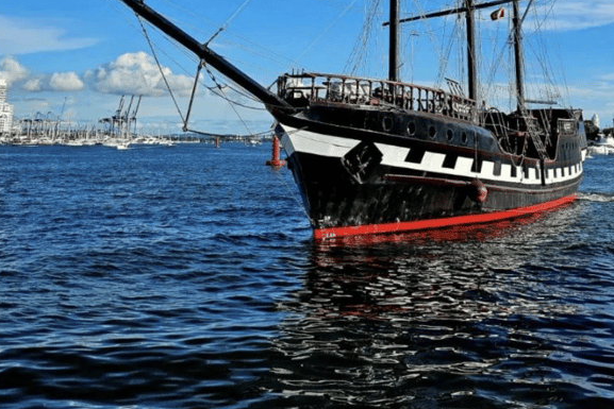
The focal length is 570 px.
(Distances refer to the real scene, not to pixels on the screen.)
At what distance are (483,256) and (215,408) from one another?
11.1 m

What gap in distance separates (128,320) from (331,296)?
3883mm

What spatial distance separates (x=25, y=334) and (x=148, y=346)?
219cm

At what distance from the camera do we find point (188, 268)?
48.1ft

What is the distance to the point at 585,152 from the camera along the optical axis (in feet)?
126

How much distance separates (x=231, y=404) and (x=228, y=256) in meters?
10.1

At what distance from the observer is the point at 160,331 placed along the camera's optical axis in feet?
29.9

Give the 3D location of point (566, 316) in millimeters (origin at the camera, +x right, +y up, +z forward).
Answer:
(4572, -1971, 9725)

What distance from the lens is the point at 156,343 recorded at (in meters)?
8.50

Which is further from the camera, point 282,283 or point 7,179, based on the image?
point 7,179

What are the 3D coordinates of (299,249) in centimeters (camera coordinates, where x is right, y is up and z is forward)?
(-22, -138, 1759)

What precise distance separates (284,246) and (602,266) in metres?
9.23

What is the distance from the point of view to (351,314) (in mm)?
10040

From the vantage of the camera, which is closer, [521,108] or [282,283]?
[282,283]

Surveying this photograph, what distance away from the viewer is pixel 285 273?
1394cm

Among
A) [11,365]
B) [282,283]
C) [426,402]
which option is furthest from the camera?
[282,283]

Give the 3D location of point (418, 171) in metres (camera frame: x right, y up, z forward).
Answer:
(3.81, 1.12, 19.10)

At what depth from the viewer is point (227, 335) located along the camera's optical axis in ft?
29.4

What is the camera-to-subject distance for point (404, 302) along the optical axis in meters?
10.9

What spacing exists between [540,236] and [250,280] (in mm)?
11371

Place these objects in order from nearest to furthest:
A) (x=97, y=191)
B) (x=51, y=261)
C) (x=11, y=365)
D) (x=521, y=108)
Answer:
(x=11, y=365) < (x=51, y=261) < (x=521, y=108) < (x=97, y=191)

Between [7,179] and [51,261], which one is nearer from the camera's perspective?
[51,261]

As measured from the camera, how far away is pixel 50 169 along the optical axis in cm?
6920
